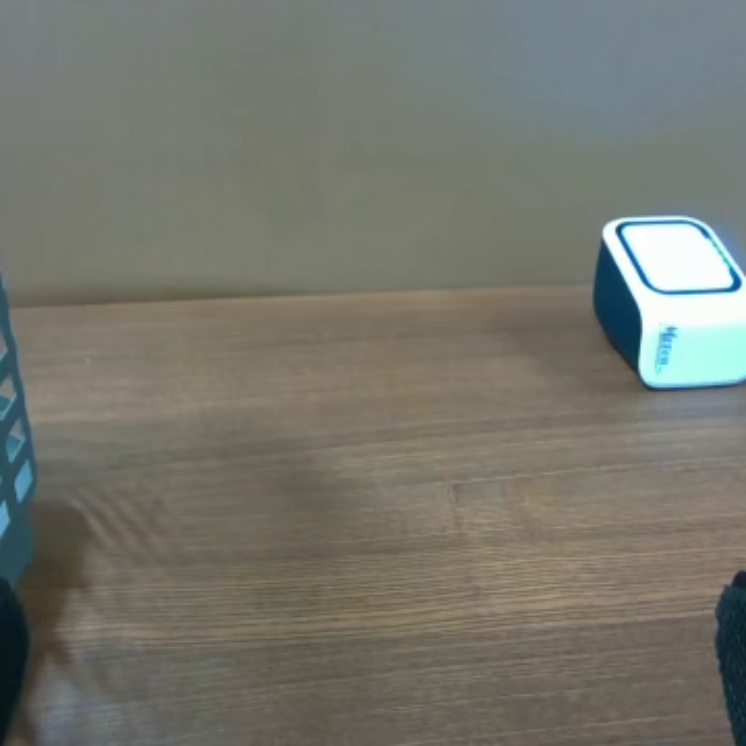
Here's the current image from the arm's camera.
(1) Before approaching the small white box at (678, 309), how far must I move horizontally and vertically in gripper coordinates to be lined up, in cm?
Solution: 20.1 centimeters right; 8.6 centimeters down
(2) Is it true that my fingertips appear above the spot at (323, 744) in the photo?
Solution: yes
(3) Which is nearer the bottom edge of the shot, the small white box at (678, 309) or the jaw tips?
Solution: the jaw tips
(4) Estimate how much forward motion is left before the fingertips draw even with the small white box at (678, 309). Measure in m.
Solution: 0.351 meters
